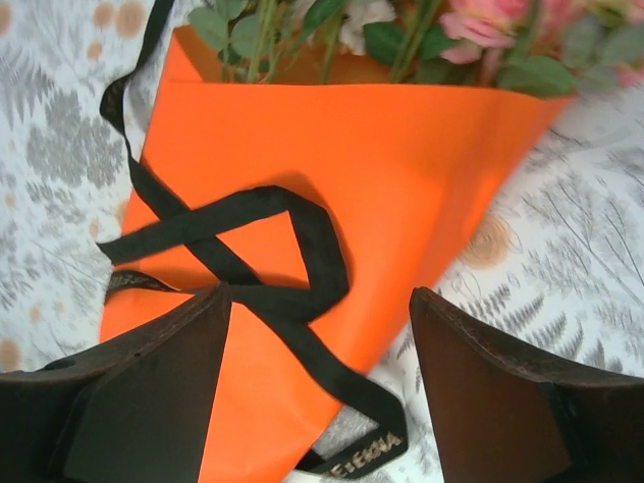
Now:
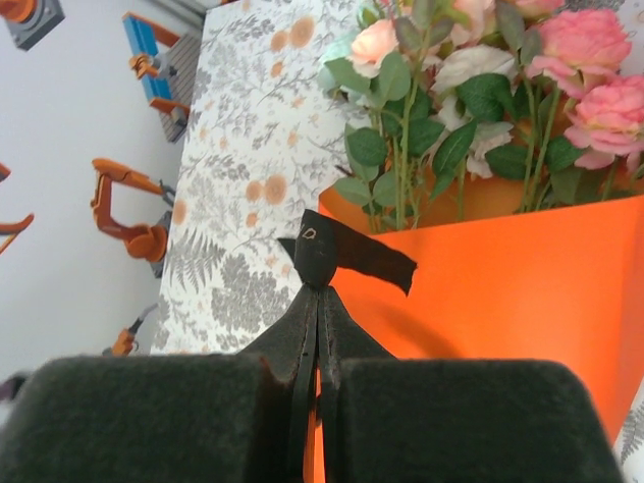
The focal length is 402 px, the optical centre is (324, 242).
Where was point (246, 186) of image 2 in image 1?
[95, 8]
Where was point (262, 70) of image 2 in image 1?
out of view
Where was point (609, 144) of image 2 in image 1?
[478, 33]
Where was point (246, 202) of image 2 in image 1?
[91, 27]
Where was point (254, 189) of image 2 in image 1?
[104, 12]
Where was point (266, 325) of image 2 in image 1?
[89, 181]
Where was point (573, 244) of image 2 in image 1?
[410, 124]
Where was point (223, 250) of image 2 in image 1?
[53, 82]
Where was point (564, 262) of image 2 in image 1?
[397, 143]
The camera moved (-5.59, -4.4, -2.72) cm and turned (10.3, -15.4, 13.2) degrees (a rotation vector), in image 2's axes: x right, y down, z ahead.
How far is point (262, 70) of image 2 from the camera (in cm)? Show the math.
Same point in image 1: out of view, so can't triangulate
Depth ~ 55.0 cm
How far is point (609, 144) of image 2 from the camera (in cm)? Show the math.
Same point in image 1: (478, 33)
Lens distortion: small
Corrected for the turn = (478, 33) rotated by (-10.3, 15.4, -13.2) degrees = (548, 55)
Shift in y = 55 - 144 = -89 px
Pixels from centre = 55 - 242 = -187 px
Depth = (focal length * move down - pixels from centre * move ahead) / shift = (402 * (-4.4) - (-187) * (-2.72)) / (-89) = (-1768.8 - 508.64) / (-89) = -2277.44 / (-89) = 25.6 cm
